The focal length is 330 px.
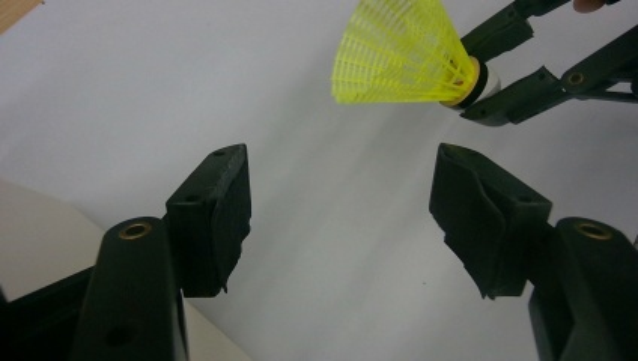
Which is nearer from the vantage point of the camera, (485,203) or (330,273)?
(485,203)

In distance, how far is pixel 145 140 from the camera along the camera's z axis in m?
0.249

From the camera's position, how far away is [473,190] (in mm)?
85

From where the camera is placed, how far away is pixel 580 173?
0.862 ft

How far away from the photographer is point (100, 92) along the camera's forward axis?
0.844 feet

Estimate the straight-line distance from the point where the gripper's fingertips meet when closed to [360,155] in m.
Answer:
0.151

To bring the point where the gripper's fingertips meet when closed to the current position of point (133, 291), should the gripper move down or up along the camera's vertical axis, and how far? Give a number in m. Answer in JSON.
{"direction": "down", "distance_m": 0.024}

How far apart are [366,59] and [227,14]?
18.8cm

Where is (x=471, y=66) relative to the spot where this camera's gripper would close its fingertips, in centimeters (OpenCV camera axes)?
(6.7, -4.9, 4.5)

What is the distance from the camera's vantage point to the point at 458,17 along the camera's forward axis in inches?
11.68

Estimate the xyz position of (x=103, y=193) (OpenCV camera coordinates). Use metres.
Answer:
(-0.158, 0.009, 0.237)

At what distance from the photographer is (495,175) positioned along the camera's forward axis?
85mm

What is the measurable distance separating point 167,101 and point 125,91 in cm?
3.5

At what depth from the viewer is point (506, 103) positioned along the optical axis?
0.148m

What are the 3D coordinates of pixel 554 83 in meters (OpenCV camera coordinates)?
(0.099, -0.041, 0.136)

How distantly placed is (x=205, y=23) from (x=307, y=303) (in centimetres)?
24.4

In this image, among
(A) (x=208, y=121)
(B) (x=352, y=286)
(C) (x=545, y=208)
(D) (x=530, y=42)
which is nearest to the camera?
(C) (x=545, y=208)

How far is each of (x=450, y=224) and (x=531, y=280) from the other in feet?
0.084

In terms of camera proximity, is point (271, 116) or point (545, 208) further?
point (271, 116)

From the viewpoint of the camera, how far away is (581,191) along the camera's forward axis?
259mm

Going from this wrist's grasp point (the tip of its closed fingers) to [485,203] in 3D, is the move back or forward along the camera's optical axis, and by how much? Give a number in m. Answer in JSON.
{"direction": "back", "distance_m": 0.027}

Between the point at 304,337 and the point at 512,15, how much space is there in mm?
222

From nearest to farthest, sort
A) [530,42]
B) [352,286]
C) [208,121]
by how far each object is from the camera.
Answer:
[352,286] → [208,121] → [530,42]

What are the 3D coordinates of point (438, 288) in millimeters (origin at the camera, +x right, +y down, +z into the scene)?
(86, 77, 233)

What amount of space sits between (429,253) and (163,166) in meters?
0.208

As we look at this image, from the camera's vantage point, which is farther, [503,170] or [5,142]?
[5,142]

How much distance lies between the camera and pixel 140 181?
0.240 m
